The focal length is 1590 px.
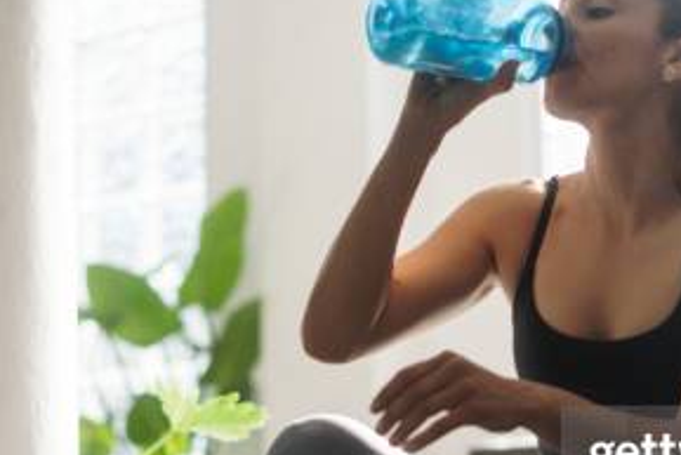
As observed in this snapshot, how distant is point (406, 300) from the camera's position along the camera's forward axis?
1.81 metres

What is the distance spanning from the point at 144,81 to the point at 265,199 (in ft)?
3.19

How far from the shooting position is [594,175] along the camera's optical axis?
70.9 inches

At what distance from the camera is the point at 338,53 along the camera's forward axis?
4.36m

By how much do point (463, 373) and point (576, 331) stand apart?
0.84ft

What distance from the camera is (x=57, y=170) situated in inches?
81.6

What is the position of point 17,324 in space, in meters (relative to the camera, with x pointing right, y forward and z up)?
(-0.40, 1.98, -0.12)

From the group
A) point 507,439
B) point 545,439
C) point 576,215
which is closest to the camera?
point 545,439

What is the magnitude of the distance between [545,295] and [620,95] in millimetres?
232

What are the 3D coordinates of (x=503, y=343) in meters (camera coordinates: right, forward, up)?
(0.43, 4.17, -0.30)

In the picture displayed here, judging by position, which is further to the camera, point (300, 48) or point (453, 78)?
point (300, 48)

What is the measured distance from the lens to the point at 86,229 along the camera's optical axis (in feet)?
17.4

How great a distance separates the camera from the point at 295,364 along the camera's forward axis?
4293mm

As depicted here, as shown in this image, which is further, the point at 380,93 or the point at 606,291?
the point at 380,93

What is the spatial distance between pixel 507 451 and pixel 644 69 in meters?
2.28

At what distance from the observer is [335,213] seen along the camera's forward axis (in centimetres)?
431

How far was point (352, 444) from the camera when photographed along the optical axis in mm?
1605

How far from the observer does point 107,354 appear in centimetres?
511

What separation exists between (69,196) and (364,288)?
535 mm

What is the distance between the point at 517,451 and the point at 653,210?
7.13 ft

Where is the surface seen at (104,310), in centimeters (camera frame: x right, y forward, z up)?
(-65, 447, -23)

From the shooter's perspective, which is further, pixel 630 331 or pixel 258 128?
pixel 258 128

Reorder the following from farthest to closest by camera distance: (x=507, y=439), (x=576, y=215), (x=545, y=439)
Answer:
(x=507, y=439), (x=576, y=215), (x=545, y=439)
